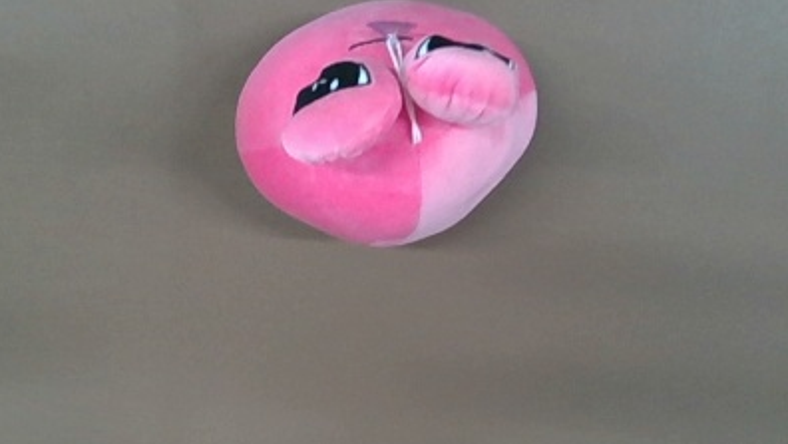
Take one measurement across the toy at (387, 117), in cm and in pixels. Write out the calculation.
Real size ≈ 14.7 cm
Edges: (299, 29), (475, 205)
Apparent size = √((475 - 299)² + (205 - 29)²) = 249 px
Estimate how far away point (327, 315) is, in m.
0.607
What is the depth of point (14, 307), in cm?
60.8
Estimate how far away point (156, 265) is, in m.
0.595
